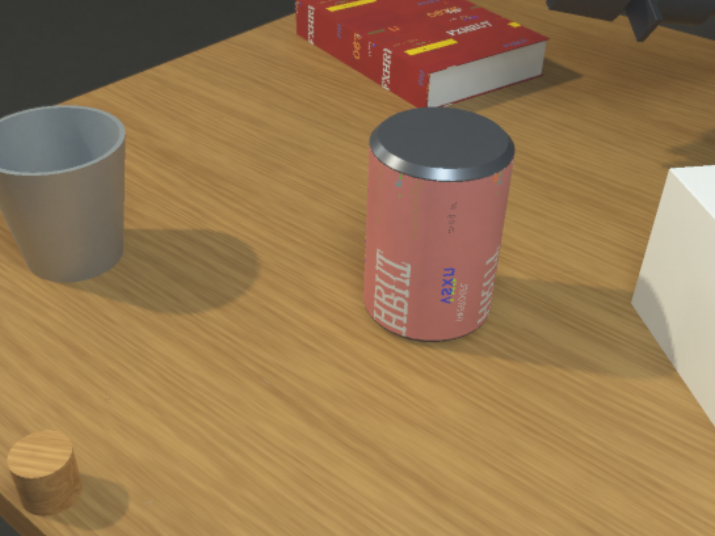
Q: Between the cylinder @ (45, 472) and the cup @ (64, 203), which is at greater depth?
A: cup
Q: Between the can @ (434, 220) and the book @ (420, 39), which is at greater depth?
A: book
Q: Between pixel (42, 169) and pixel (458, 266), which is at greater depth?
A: pixel (42, 169)
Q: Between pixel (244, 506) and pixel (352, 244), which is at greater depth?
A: pixel (352, 244)
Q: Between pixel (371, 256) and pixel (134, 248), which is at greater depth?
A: pixel (134, 248)
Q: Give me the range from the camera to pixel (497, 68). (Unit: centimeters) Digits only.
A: 73.0
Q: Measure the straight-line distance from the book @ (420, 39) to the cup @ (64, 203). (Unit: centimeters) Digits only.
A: 37.6
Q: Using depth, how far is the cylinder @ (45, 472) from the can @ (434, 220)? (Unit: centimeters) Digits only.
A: 21.2
